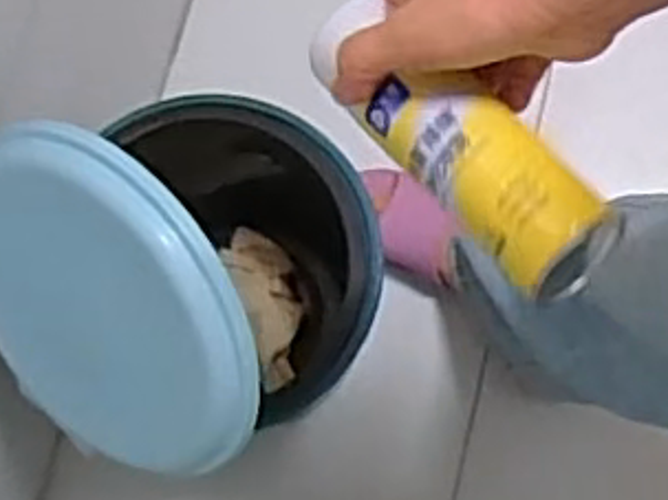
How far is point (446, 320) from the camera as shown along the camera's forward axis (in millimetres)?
1232

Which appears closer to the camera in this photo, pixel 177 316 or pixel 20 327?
pixel 177 316

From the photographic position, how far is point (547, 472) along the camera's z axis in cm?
120.6

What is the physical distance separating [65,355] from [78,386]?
0.02m

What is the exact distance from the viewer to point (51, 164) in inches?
29.89

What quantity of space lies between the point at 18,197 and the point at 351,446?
524mm

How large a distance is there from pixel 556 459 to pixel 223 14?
0.62 m

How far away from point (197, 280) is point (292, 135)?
265 mm

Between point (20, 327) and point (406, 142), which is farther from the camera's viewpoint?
point (20, 327)

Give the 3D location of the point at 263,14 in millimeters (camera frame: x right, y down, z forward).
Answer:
(-80, -269, 1421)

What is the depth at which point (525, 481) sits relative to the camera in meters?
1.21

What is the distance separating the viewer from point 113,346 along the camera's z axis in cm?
81.2

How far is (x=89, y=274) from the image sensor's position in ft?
2.60

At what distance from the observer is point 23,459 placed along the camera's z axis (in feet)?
3.92

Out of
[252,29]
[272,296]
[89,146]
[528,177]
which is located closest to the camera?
[528,177]

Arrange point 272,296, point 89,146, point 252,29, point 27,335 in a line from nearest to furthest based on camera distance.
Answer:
point 89,146
point 27,335
point 272,296
point 252,29

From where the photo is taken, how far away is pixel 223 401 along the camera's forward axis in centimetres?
79.1

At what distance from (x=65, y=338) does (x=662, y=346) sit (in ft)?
1.28

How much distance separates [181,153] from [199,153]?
0.055 feet

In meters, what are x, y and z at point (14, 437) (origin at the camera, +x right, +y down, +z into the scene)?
(-0.302, 0.178, 1.194)

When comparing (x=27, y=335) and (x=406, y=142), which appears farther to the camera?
(x=27, y=335)

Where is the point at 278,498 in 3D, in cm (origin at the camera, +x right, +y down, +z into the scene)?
(-5.3, 24.1, 120.0)

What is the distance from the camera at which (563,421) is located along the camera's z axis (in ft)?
3.98
